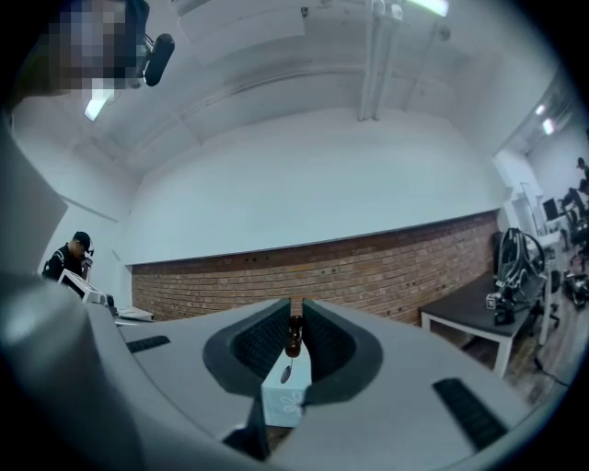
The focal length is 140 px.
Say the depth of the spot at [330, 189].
105.8 centimeters
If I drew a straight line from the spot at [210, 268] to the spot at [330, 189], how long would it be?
130.8 centimeters
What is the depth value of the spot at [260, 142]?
133.4 centimeters
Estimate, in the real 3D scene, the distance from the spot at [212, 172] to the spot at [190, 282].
120.9 centimeters
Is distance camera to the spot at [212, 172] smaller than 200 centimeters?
Yes
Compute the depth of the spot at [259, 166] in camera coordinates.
123.4 centimeters
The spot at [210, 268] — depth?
119.4 centimeters
